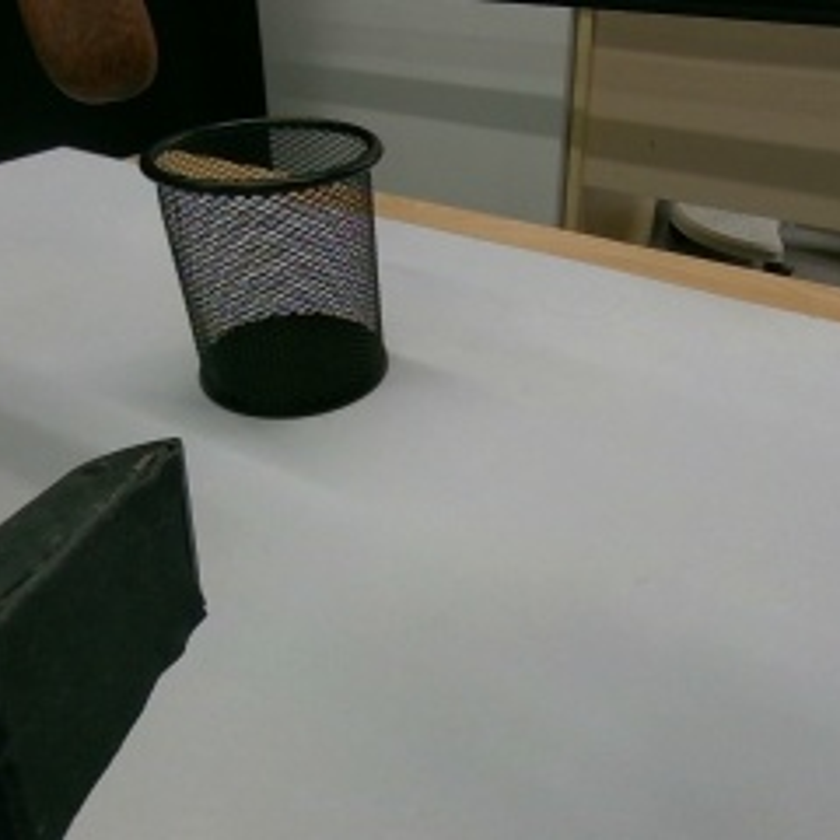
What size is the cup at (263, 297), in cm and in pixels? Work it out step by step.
Real size ≈ 12.5 cm
Opposite edges: (260, 120), (265, 414)
Size in the image = √((265 - 260)² + (414 - 120)²) = 294 px
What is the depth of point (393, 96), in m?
1.612
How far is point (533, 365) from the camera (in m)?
0.350
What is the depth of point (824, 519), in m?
0.263
